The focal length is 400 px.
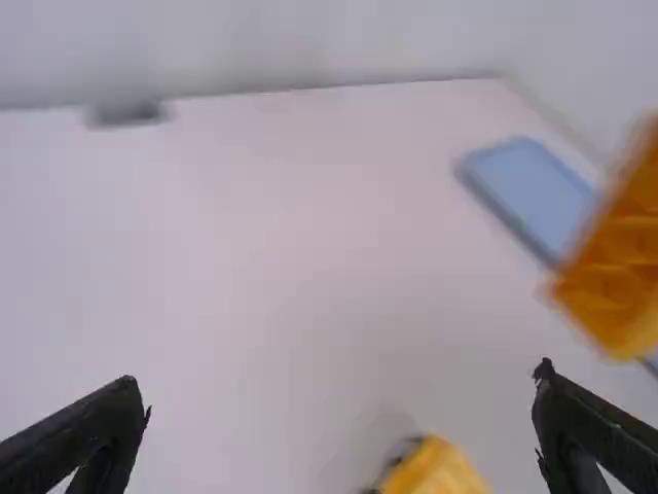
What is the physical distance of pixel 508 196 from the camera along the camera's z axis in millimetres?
535

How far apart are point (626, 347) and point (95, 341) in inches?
10.02

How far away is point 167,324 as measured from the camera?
25.5 centimetres

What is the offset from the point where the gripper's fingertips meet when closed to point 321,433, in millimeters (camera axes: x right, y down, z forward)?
(-11, 82, 160)

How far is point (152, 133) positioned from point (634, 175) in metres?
0.35

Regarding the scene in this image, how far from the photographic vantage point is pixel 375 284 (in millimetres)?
351

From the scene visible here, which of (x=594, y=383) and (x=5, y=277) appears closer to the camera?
(x=5, y=277)

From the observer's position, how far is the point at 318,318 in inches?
12.01

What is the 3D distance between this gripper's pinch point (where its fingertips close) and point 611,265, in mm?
87

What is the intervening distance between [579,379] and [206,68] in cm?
48.6

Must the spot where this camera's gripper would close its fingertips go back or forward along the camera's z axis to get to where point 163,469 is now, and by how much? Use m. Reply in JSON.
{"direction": "forward", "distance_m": 0.114}

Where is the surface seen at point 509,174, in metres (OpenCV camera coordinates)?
(0.248, -0.111, 0.578)

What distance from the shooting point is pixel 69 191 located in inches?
11.07

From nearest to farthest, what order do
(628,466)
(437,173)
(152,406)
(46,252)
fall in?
(628,466)
(152,406)
(46,252)
(437,173)

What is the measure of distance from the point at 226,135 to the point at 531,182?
0.44m

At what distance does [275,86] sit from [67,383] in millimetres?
393

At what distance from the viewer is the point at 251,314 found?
0.28 meters

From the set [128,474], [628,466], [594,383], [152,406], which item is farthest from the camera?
[594,383]

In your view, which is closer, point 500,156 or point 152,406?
point 152,406

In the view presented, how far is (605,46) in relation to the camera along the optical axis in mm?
744

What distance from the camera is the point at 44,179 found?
27.9 cm

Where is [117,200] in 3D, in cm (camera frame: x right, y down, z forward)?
(-16.2, -3.7, 29.4)

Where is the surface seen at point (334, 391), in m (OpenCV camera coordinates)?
(-0.002, 0.097, 0.276)

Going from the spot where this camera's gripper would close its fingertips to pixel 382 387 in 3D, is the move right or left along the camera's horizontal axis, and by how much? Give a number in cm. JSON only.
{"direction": "right", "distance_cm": 3.2}

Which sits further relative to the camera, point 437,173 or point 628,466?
point 437,173

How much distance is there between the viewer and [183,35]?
1.206 ft

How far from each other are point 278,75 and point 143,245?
11.56 inches
